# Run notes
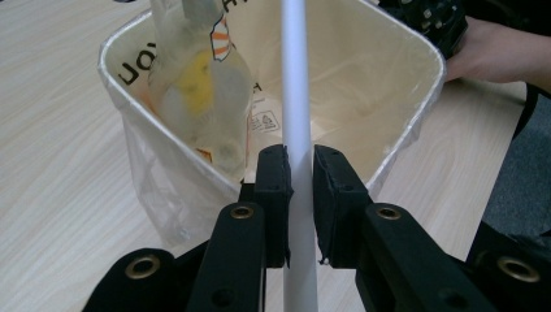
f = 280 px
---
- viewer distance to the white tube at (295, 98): 11.3 centimetres.
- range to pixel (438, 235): 27.3 centimetres.
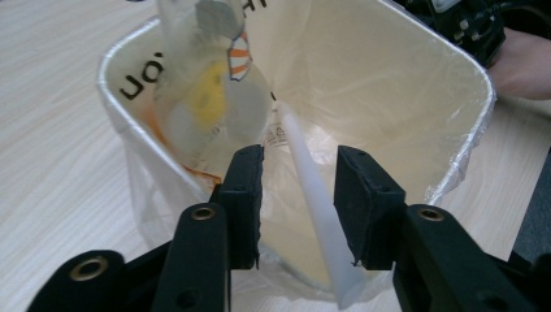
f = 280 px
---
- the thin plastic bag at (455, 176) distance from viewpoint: 12.2 centimetres.
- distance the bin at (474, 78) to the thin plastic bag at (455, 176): 6.8 centimetres.
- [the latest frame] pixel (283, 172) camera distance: 26.0 centimetres.
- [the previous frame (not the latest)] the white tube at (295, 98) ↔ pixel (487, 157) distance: 31.7 centimetres.
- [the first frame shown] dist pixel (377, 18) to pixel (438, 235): 21.1 centimetres.
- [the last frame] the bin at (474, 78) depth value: 15.4 centimetres.
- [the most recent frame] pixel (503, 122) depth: 32.9 centimetres.
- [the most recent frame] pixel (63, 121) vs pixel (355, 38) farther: Pixel (63, 121).
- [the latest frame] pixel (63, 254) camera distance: 22.1 centimetres.
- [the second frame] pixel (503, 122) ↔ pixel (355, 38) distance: 25.6 centimetres.
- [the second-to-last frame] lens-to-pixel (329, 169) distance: 8.9 centimetres.
